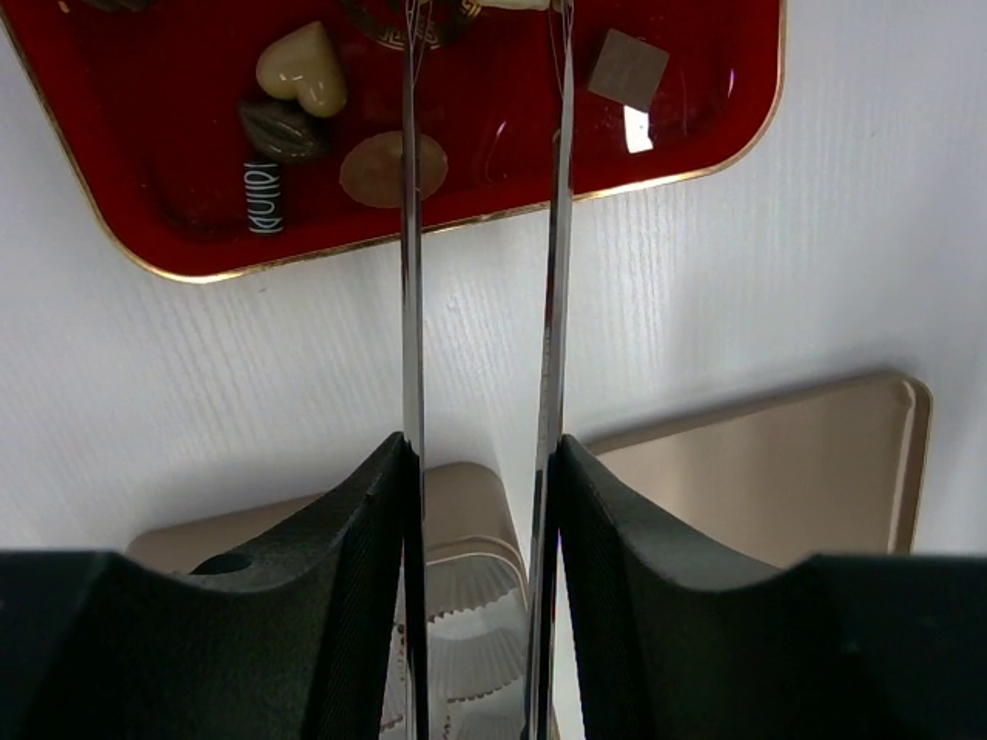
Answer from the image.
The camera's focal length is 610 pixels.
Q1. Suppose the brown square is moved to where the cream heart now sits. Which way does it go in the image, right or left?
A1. left

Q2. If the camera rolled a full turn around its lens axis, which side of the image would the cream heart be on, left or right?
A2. left

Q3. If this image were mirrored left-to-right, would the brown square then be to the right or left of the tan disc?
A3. left

